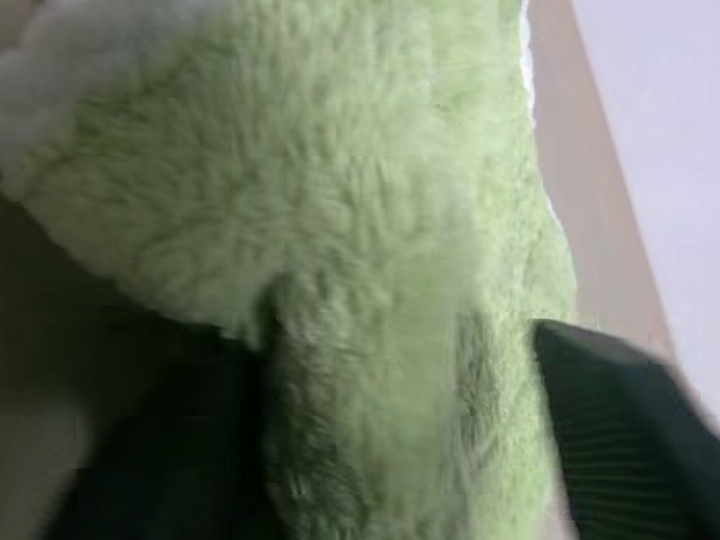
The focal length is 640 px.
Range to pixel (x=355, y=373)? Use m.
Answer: It's about 0.073 metres away.
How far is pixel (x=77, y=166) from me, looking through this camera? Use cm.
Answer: Pixel (x=77, y=166) sits about 6.8 centimetres away.
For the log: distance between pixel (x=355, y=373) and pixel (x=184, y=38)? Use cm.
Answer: Around 4.0 centimetres.
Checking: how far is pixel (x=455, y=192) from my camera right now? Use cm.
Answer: I'd say 8.4 centimetres.
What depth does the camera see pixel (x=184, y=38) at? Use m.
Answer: The camera is 0.065 metres from pixel (x=184, y=38).
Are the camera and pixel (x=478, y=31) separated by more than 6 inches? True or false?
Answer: false
